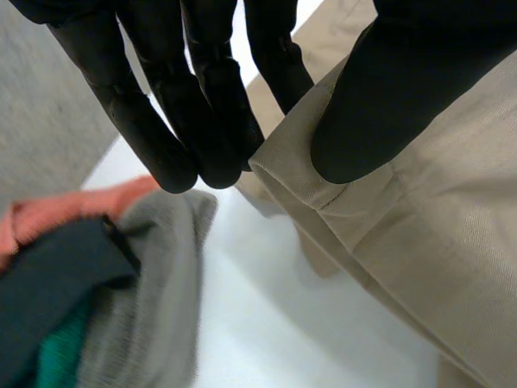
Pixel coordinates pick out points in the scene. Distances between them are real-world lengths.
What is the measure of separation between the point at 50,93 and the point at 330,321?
21.63 inches

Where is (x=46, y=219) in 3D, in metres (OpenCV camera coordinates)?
(-0.213, 0.025, 0.337)

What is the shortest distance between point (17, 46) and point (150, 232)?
0.378 meters

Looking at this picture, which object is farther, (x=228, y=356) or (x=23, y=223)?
(x=23, y=223)

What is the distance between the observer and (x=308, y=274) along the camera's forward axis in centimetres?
25.7

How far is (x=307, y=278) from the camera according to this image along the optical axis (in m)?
0.256

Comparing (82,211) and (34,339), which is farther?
(82,211)

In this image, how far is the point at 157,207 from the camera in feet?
1.131

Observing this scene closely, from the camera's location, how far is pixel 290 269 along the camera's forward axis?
26.7 centimetres

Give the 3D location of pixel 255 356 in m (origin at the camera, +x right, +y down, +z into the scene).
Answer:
(-0.002, 0.118, 0.247)

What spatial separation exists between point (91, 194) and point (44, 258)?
0.105 m

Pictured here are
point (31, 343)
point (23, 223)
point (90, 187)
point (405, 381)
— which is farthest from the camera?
point (90, 187)

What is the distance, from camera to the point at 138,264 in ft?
1.058

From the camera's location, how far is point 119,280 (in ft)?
0.976

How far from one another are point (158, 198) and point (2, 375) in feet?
0.595

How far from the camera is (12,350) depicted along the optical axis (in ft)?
0.793

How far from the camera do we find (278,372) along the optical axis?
9.13 inches
